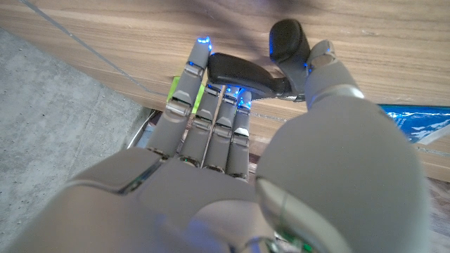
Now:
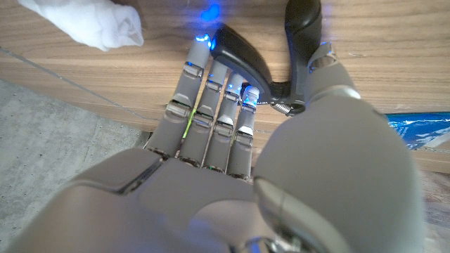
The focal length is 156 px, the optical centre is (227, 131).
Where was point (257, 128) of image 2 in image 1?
[260, 112]
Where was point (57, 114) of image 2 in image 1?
[61, 77]
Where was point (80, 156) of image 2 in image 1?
[82, 122]
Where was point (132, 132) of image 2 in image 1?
[134, 107]
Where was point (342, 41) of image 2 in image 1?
[357, 15]
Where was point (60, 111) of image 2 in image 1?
[64, 74]
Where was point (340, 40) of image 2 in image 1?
[356, 14]
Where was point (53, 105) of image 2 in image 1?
[58, 67]
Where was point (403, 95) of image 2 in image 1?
[406, 84]
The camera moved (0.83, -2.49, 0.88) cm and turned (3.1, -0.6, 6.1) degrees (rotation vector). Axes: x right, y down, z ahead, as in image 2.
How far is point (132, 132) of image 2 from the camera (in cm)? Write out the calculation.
Same point in image 1: (134, 107)
Lens distortion: small
Without the rotation = (134, 107) rotated by (-3.1, 0.6, -6.1) degrees = (135, 125)
Shift in y = 125 − 132 = -7 px, too small to triangulate
Depth by eye ≈ 73.6 cm
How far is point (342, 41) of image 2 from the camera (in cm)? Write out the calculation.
Same point in image 1: (357, 15)
Lens distortion: small, but non-square pixels can throw off triangulation
Depth by eye ≈ 11.6 cm
